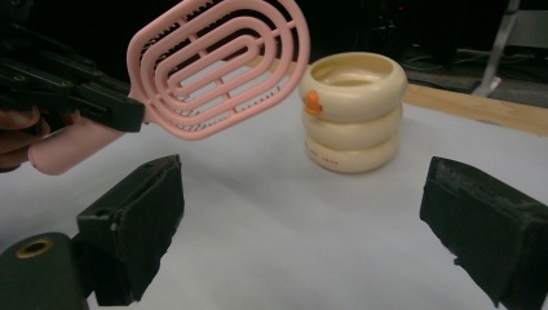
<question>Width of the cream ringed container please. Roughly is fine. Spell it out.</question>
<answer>Ninety-two millimetres.</answer>
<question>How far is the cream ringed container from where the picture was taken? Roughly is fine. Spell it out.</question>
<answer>Two hundred forty-four millimetres.</answer>
